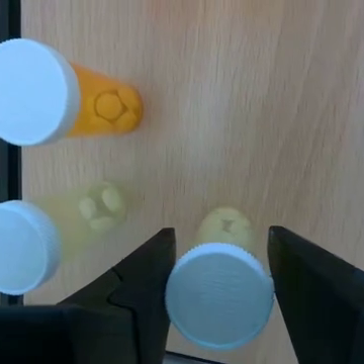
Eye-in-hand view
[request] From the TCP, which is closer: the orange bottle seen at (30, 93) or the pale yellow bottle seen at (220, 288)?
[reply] The pale yellow bottle
